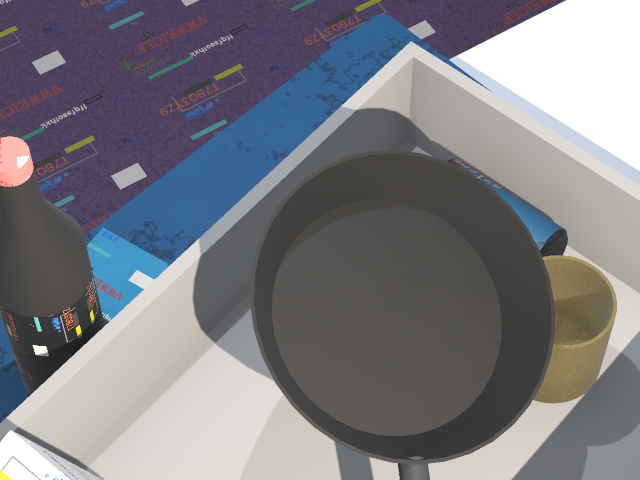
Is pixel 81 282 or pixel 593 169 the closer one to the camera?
pixel 81 282

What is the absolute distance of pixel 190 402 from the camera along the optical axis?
130.7 centimetres

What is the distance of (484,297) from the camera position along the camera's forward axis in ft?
4.10

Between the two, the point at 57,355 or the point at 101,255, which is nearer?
the point at 57,355

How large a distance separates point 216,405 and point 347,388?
0.506ft

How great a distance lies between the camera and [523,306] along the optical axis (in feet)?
4.05

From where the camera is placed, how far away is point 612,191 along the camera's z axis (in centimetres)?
129.1

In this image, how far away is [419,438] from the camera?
1194mm

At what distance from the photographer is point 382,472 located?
1.27 m

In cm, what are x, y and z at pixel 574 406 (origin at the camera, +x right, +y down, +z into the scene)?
(20.8, 13.6, 130.3)

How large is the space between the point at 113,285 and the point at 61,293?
6.96 inches

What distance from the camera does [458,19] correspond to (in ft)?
8.62

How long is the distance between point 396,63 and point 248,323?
254 millimetres

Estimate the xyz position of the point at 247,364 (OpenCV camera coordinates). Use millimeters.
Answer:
(-60, 104, 1327)

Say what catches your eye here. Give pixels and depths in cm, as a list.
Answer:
- bottle [41,273]: 114.5 cm

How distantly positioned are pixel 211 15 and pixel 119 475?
4.840 ft

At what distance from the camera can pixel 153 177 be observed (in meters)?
2.45

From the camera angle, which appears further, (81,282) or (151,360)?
(151,360)
